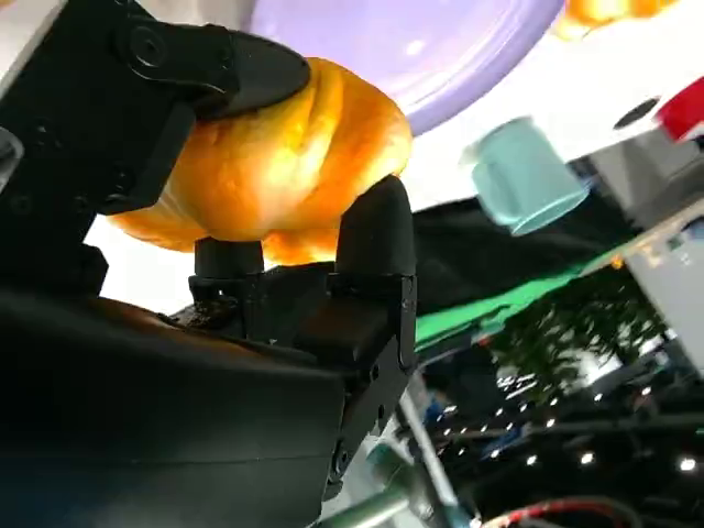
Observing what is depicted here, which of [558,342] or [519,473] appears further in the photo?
[519,473]

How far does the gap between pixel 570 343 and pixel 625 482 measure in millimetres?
1724

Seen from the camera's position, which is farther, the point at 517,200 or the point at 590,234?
the point at 590,234

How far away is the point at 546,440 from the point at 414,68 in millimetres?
4932

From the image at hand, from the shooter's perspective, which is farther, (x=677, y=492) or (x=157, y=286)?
(x=677, y=492)

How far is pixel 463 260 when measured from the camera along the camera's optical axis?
35.63 inches

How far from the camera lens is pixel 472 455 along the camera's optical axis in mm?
4299

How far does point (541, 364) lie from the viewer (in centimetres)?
375.3

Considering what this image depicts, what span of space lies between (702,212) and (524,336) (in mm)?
2320

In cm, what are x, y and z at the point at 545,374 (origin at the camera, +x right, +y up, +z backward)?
(171.2, -94.8, -381.6)

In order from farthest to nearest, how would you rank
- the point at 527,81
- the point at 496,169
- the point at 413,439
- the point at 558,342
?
the point at 558,342 → the point at 413,439 → the point at 496,169 → the point at 527,81

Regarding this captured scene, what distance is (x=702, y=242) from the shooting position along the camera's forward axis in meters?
1.869

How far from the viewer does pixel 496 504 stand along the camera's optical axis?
14.477ft

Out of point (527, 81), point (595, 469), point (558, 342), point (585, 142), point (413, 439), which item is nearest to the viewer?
point (527, 81)

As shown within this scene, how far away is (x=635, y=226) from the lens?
1.009 meters

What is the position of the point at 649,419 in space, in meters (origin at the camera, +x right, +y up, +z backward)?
(2.841, -1.452, -4.079)

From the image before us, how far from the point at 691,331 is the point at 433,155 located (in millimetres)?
2290

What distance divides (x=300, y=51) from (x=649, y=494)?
17.068 feet

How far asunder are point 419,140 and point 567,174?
14.4 cm

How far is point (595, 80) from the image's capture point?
406mm

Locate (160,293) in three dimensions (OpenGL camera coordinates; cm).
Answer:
(-19.2, -2.5, -43.0)

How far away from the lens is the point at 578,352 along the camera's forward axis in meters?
3.703

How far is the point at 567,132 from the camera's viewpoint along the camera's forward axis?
50.1 cm
